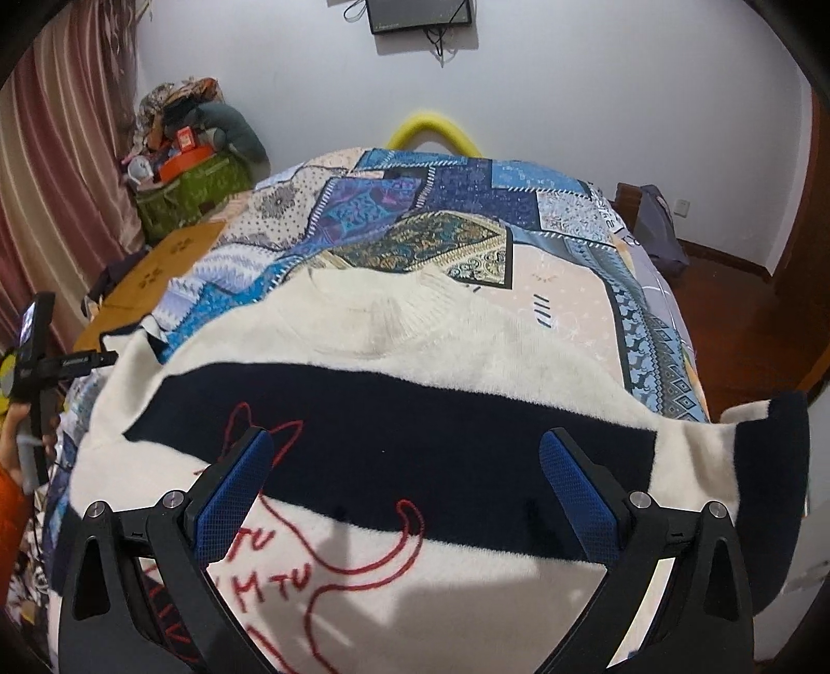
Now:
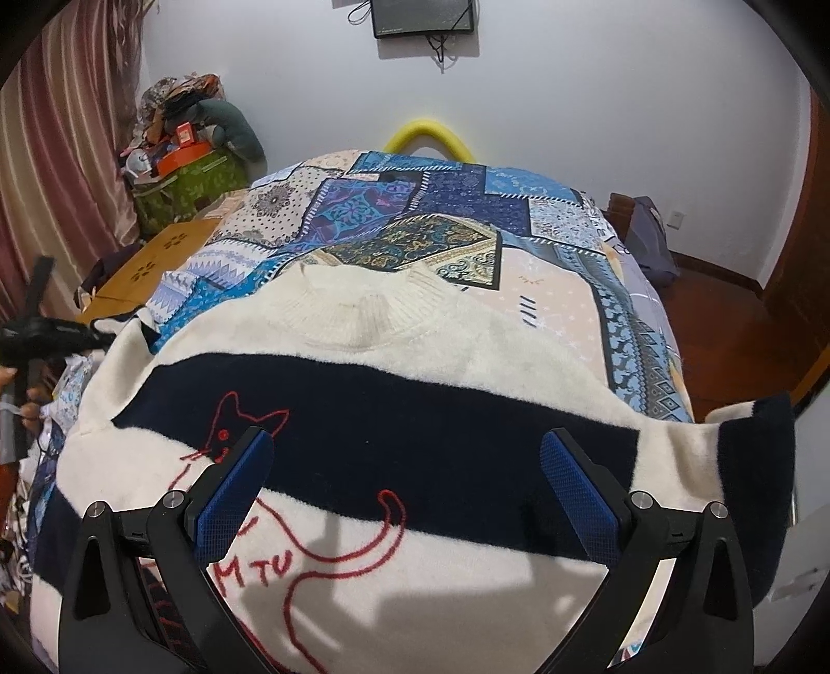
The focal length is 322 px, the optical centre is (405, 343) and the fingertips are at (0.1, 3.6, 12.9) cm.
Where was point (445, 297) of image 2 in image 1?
[458, 300]
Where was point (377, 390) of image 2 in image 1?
[392, 397]
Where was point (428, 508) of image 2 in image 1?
[446, 517]
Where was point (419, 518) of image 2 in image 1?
[437, 527]
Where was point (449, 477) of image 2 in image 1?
[466, 484]
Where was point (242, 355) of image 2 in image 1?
[252, 365]
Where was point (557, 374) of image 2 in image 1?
[573, 376]
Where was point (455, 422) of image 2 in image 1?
[471, 429]
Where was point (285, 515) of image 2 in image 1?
[302, 528]
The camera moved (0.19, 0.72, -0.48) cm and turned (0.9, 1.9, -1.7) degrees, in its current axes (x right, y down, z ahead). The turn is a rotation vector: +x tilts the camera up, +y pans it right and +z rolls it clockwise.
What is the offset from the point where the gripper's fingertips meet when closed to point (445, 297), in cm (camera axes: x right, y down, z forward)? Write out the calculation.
Match in image 1: (458, 300)
Lens distortion: too large to triangulate
Depth ≈ 23.5 cm
Right of the camera = (x - centre x) · depth / focal length = (445 - 405) · 23.5 / 322 = 2.9 cm
Down from the camera = (y - centre y) · depth / focal length = (297 - 343) · 23.5 / 322 = -3.4 cm
From the fingertips = (right, down, depth) - fingertips = (2.9, -3.4, 23.5) - (0.1, 3.6, 12.9) = (2.8, -7.0, 10.6) cm
Would closing now pinch that exact spot? no
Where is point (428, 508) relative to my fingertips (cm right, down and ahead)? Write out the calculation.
Match in image 1: (446, 517)
Lens distortion: too large to triangulate
Depth ≈ 16.1 cm
Right of the camera ≈ 1.2 cm
Down from the camera ≈ 9.1 cm
From the fingertips = (right, down, depth) - fingertips = (1.2, 9.1, 16.1) - (0.1, 3.6, 12.9) = (1.1, 5.5, 3.2) cm
Would closing now pinch that exact spot? no
